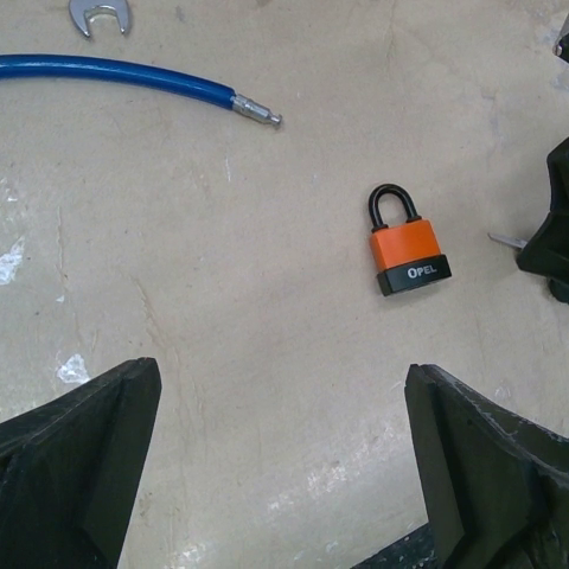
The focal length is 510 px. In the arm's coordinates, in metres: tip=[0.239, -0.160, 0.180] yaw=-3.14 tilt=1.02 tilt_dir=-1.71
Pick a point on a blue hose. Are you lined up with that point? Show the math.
Blue hose: pixel (25, 71)
Going straight down, the gripper lands at: (229, 372)
Gap right in the picture ≈ -0.126 m
Gap up in the picture ≈ 0.172 m
Picture right, in the arm's axes = (cos(yaw), sin(yaw)) = (cos(-3.14), sin(-3.14)) = (-1.000, -0.002)
Picture up, in the arm's axes = (-sin(yaw), cos(yaw)) = (0.002, -1.000)
Move = gap right · picture right + gap up · picture up = -0.126 · (-1.000, -0.002) + 0.172 · (0.002, -1.000) = (0.126, -0.172) m
New position = tip + move = (0.239, -0.160) + (0.126, -0.172) = (0.365, -0.332) m
Length of the move = √(0.126² + (-0.172)²) = 0.213 m
Lined up (within 0.02 m)? 0.213 ≥ 0.02, so no
